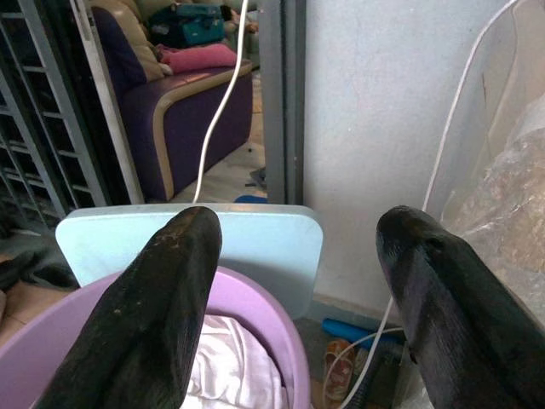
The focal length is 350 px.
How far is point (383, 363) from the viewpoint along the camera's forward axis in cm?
83.6

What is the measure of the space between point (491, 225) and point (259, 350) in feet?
0.89

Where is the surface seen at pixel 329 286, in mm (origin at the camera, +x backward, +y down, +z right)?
(-953, 227, 147)

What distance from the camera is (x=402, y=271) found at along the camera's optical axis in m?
0.09

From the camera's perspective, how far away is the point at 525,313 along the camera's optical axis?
6.3 centimetres

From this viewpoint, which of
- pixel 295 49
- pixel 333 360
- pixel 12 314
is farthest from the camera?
pixel 12 314

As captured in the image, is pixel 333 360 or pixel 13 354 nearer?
pixel 13 354

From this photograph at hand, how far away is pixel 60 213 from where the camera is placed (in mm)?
1221

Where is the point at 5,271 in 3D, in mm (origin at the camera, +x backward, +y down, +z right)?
(-1168, 227, -914)

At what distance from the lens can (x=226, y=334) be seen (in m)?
0.39

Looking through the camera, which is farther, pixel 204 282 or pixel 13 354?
pixel 13 354

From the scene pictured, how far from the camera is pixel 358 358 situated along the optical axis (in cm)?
88.0

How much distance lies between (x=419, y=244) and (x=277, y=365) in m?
0.33

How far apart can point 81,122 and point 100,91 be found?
126 mm

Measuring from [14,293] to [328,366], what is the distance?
104.1cm

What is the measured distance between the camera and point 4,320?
105.3cm

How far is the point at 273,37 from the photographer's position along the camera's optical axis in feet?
2.06
